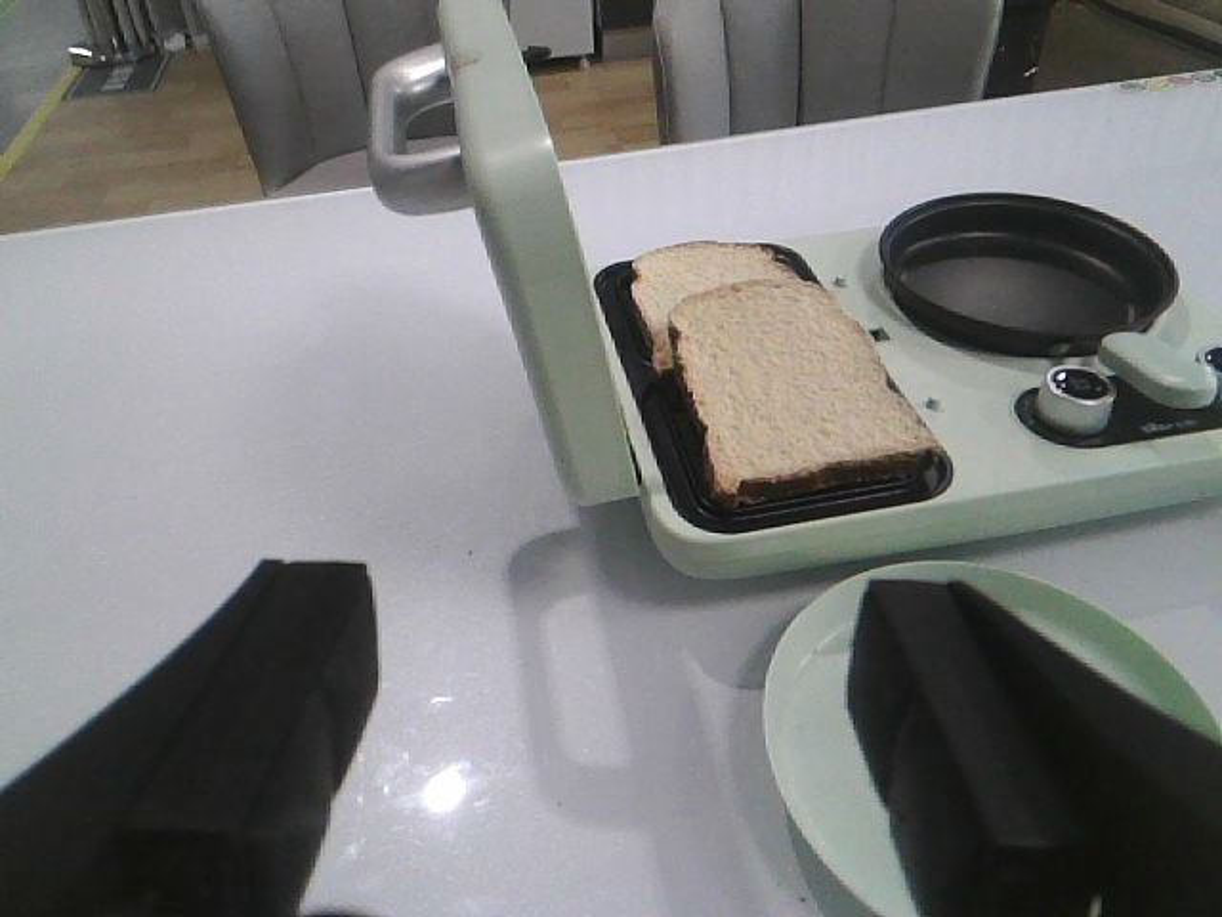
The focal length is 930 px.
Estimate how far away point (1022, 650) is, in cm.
8.7
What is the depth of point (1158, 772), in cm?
6.9
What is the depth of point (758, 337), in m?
0.49
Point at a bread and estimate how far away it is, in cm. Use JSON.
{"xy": [783, 377], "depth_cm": 46.8}
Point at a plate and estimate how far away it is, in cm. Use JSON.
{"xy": [837, 812], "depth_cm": 37.3}
